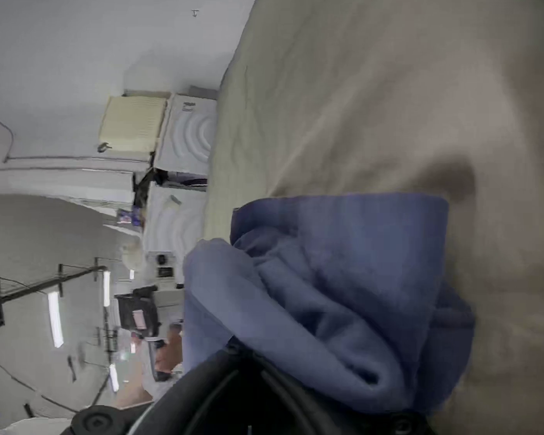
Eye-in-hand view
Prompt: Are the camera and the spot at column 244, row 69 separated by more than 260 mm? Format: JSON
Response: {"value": true}

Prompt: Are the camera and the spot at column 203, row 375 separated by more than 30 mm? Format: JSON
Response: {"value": true}

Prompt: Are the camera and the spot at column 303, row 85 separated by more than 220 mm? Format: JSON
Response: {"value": false}

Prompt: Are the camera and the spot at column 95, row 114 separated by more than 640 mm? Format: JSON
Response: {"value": true}

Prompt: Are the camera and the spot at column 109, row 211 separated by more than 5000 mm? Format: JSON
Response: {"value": false}

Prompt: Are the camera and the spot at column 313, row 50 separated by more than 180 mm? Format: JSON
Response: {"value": false}

